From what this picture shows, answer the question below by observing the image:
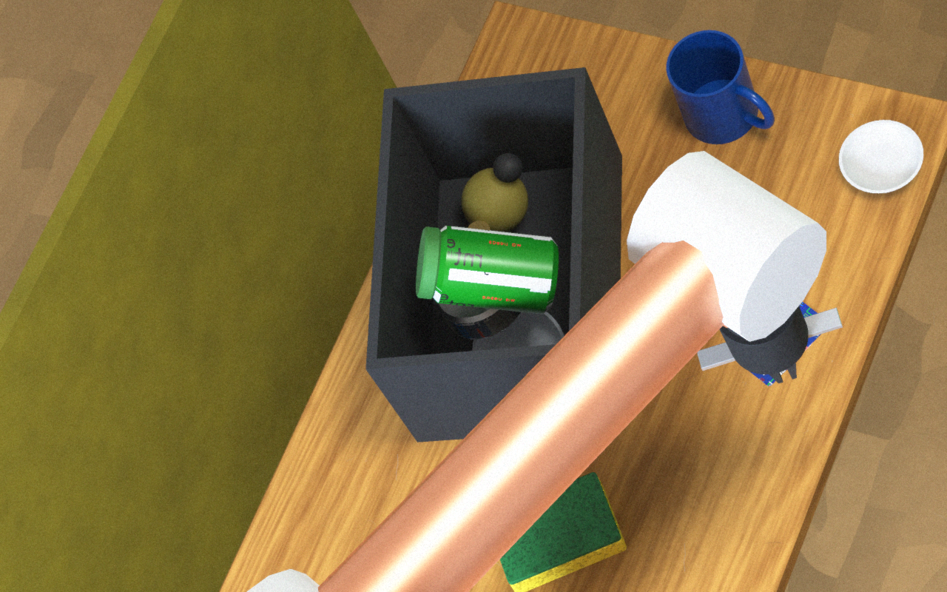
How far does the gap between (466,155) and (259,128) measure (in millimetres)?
301

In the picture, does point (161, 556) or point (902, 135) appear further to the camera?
point (161, 556)

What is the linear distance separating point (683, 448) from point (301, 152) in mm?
670

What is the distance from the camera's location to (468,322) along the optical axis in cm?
229.6

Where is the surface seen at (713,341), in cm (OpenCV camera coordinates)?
(23.0, 4.4, 232.8)

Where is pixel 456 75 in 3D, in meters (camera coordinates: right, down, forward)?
(-0.026, -0.330, 3.621)

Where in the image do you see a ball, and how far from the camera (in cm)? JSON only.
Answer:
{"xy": [507, 168], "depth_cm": 237.3}

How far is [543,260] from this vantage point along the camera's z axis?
2232 millimetres

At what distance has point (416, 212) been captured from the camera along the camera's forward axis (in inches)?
94.22

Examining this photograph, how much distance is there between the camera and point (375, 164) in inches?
114.57

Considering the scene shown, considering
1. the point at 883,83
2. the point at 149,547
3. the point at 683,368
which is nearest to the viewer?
the point at 683,368

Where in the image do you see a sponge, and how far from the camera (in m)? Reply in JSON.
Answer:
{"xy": [565, 537], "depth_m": 2.241}

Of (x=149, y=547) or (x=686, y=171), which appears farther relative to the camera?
(x=149, y=547)

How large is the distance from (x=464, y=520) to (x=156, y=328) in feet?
2.816

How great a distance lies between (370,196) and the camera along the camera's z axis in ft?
9.576

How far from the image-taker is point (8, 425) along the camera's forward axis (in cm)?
234.3

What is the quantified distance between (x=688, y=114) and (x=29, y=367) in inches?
27.17

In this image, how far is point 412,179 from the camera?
2.388 metres

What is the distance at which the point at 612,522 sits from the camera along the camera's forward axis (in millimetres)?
2236
